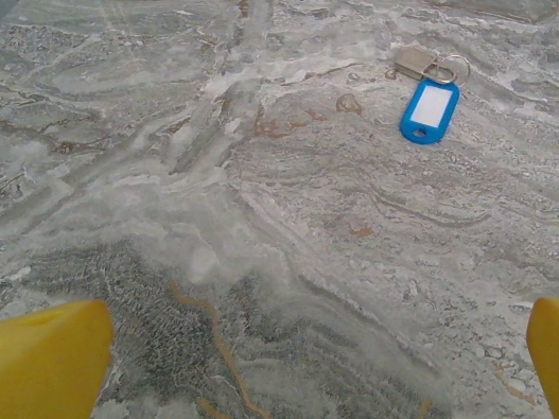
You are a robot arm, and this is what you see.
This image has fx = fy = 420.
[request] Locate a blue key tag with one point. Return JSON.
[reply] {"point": [430, 110]}
